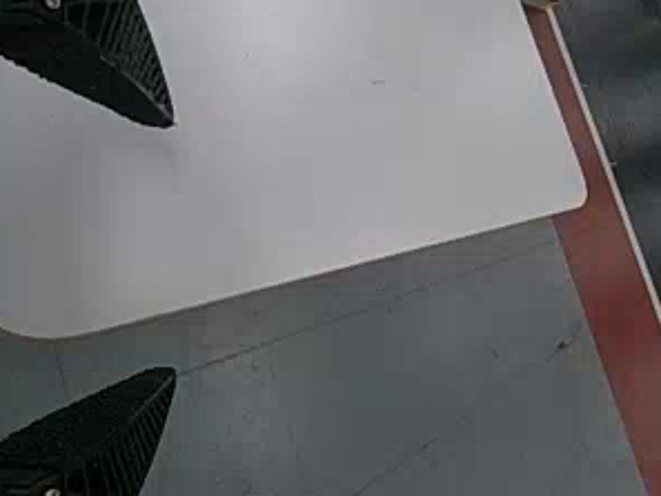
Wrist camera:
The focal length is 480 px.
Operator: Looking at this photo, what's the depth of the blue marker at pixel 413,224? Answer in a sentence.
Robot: This image doesn't seem to have a blue marker in it.
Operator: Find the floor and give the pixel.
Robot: 388,390
